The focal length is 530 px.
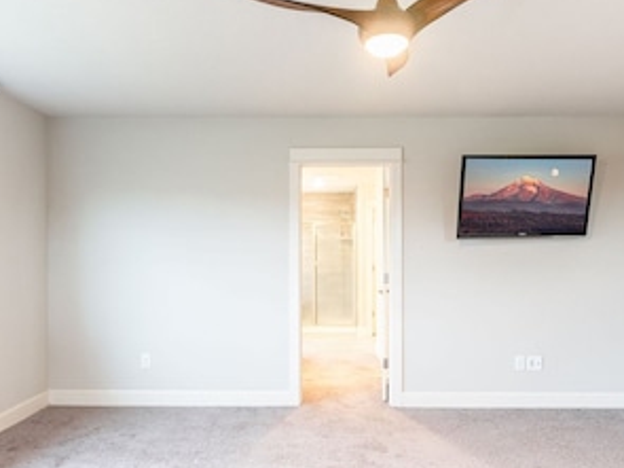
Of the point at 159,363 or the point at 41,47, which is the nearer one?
the point at 41,47

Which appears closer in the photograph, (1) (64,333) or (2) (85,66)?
(2) (85,66)

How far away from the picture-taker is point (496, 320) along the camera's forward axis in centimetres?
438

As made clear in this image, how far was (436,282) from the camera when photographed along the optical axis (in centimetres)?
441

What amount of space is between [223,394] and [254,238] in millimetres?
1326

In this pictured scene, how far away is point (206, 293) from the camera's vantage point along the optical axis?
438cm

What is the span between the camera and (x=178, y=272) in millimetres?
4382

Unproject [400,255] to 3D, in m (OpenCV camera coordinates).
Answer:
(0.73, 0.19, 4.40)

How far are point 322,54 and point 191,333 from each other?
2479 millimetres

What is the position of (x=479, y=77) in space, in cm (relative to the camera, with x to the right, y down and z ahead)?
(108, -100, 352)

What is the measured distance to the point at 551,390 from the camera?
14.2ft

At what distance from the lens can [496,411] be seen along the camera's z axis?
13.7ft

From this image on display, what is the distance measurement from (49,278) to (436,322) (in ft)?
10.6

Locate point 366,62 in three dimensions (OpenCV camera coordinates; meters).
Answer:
(0.32, -1.00, 3.22)

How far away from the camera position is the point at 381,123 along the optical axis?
4466 mm

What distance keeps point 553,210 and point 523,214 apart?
24 centimetres

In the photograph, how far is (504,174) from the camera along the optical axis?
425cm

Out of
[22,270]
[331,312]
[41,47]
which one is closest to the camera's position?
[41,47]

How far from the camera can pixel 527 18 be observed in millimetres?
2660

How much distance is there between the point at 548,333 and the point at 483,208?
118 cm

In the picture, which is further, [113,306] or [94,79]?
[113,306]

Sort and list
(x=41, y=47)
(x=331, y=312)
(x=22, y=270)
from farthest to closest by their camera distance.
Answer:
1. (x=331, y=312)
2. (x=22, y=270)
3. (x=41, y=47)

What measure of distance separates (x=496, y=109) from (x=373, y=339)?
4351 millimetres
